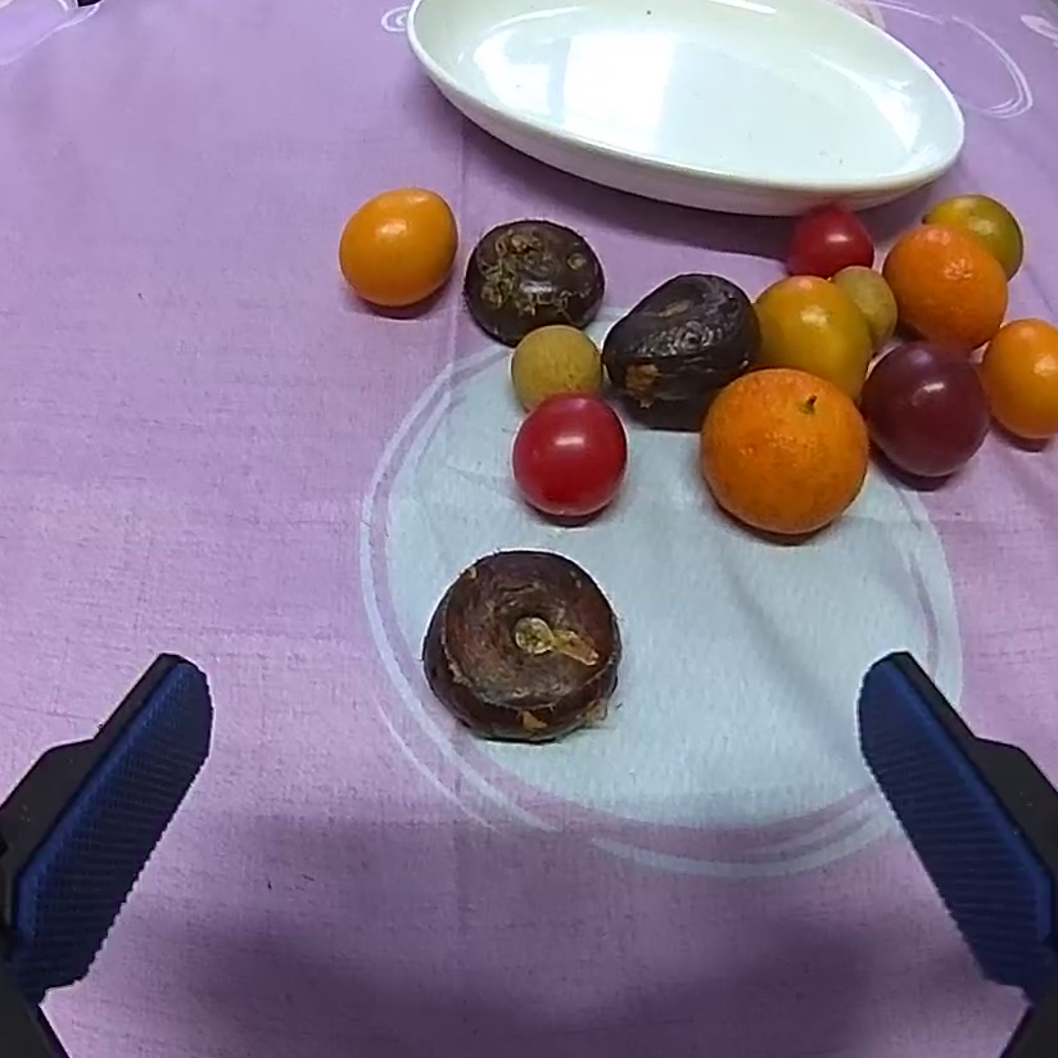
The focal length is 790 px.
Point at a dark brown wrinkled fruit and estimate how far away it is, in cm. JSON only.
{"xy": [519, 650], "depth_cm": 15.9}
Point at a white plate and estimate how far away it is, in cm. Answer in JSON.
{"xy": [661, 76], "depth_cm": 34.5}
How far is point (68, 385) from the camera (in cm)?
21.7
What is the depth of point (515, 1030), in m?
0.125
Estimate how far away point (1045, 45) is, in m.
0.442
